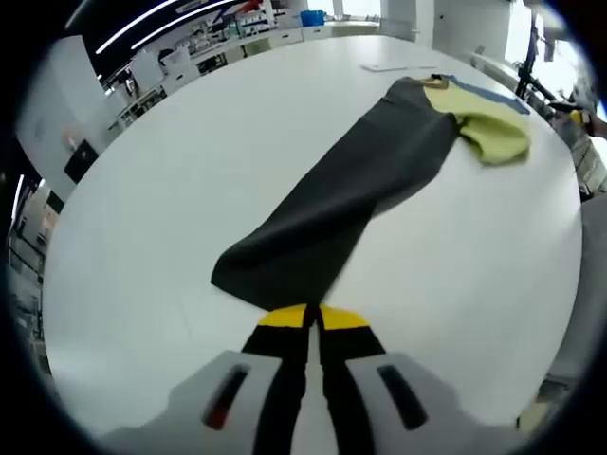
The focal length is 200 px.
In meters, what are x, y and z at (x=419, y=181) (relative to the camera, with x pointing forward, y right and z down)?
(0.172, 0.106, -0.040)

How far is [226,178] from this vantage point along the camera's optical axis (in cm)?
20.7

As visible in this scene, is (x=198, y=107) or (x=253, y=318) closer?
(x=253, y=318)

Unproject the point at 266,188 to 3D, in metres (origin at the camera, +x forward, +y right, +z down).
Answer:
(0.192, -0.044, -0.034)

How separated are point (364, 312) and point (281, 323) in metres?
0.07

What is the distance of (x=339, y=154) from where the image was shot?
19.6 centimetres

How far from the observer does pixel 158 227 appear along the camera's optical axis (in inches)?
7.48

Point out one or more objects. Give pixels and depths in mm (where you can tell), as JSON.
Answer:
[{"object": "blue sleeve", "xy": [493, 97]}, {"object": "broad white table", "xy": [172, 190], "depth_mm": 217}, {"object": "dark grey sleeve", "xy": [313, 237], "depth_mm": 154}, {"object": "garment", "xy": [360, 180], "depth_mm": 175}, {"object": "pale yellow body panel", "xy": [488, 128]}, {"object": "thin flat sheet", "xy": [384, 67], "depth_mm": 348}]

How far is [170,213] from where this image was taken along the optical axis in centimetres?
19.7

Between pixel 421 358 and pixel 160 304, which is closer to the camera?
pixel 421 358

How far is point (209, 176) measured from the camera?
21.4cm

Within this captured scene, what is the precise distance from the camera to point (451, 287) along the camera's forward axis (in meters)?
0.13

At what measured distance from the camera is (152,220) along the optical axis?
0.20 metres

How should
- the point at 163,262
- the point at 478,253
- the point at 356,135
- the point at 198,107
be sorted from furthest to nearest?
the point at 198,107, the point at 356,135, the point at 163,262, the point at 478,253

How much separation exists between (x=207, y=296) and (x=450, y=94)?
0.51 m

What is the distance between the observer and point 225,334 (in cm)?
13.0

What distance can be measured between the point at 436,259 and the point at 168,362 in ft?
0.88

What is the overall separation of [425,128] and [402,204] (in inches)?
5.03
